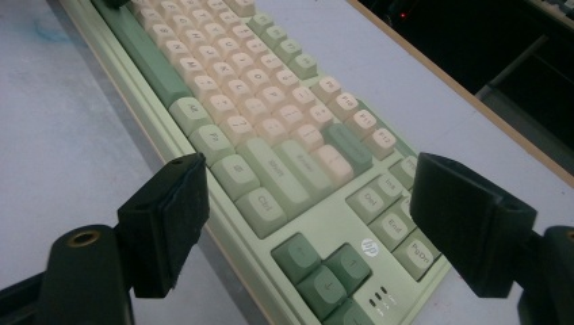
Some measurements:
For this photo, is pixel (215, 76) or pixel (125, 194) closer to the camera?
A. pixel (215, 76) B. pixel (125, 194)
B
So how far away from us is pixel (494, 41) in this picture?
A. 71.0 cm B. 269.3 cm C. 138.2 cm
C
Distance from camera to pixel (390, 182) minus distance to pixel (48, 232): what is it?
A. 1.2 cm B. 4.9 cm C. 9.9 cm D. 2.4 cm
B
